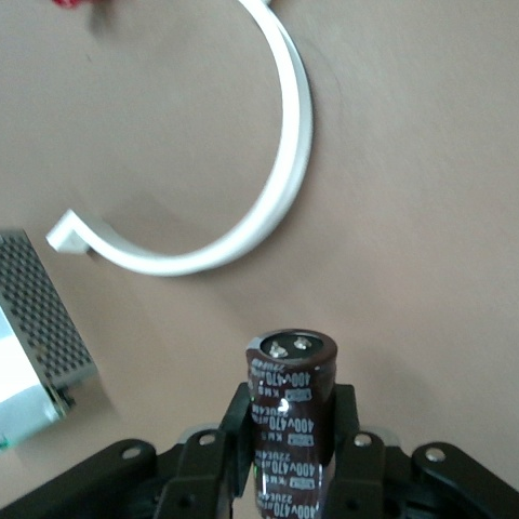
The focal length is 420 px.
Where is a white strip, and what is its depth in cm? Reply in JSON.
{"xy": [285, 163], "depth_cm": 20.3}
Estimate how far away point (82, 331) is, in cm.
27.4
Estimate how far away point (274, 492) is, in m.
0.13
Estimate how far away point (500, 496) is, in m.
0.09
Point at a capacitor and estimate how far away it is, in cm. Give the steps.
Position in the image: (290, 417)
Edge pixels: (253, 423), (333, 423)
Size in pixels = 333 - 253 = 80 px
True size ≈ 2.6 cm
Distance = focal length · true size / size in pixels = 420 · 2.6 / 80 = 13.7 cm
